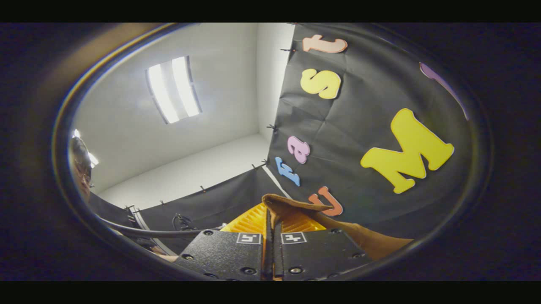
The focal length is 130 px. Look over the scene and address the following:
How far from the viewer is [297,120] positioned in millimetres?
630

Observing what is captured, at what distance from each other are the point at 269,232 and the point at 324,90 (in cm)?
54.2

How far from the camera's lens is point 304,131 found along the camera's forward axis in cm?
62.9

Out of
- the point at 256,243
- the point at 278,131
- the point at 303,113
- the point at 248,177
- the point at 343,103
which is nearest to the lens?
the point at 256,243

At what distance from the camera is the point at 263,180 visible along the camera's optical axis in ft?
3.634

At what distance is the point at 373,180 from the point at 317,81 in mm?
530

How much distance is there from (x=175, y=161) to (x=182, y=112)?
809 mm

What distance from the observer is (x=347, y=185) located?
0.549 m

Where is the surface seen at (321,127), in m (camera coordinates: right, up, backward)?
(0.230, 0.178, -0.525)

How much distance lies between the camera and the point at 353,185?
517 millimetres

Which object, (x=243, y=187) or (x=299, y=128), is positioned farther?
(x=243, y=187)

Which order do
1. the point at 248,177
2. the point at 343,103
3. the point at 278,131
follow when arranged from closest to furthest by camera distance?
the point at 343,103 → the point at 278,131 → the point at 248,177

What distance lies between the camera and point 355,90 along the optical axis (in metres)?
0.282

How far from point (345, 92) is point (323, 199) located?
0.668m

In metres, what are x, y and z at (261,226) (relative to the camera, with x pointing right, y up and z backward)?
(-0.008, -0.059, -0.091)

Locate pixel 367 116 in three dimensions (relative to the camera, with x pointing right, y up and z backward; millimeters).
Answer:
(329, 176, -301)

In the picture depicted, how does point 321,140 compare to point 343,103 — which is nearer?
point 343,103

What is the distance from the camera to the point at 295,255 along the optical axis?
4.8cm

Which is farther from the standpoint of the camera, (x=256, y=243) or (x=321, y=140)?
(x=321, y=140)

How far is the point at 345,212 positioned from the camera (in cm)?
58.8

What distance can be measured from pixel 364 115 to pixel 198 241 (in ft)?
1.665

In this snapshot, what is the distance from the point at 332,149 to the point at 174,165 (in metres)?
1.737

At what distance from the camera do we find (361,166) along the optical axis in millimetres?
436
